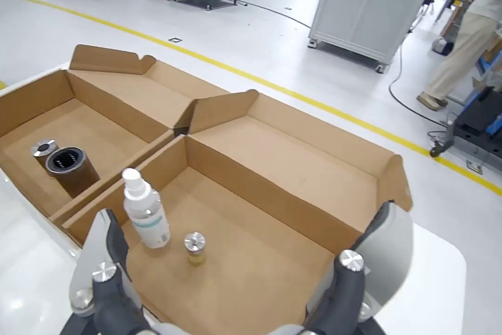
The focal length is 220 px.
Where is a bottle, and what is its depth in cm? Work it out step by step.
Pixel: (144, 214)
Edges: (126, 214), (161, 202)
Size in pixels = sqrt((161 - 126)^2 + (214 - 202)^2) = 37 px
Physical size: about 3.8 cm
Distance from the camera = focal length * physical size / size in pixels = 220 * 3.8 / 37 = 22.6 cm
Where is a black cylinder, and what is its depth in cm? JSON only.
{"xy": [69, 167], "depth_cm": 29.8}
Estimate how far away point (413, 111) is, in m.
1.75
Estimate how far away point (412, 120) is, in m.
1.67
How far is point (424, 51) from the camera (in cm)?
272.3
